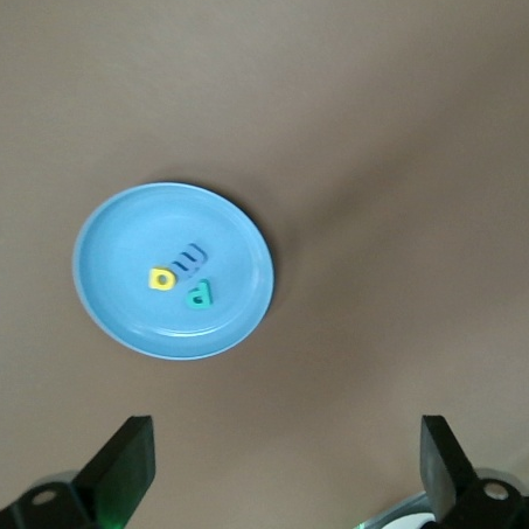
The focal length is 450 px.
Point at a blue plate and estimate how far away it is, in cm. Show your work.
Location: (172, 225)
Endpoints: (74, 271), (272, 271)
Apparent size = 272 - 74 = 198 px
Real size ≈ 19.7 cm
Distance = focal length × real size / apparent size = 450 × 19.7 / 198 = 44.8 cm
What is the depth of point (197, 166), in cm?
44.8
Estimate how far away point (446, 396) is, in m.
0.57
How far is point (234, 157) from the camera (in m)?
0.45
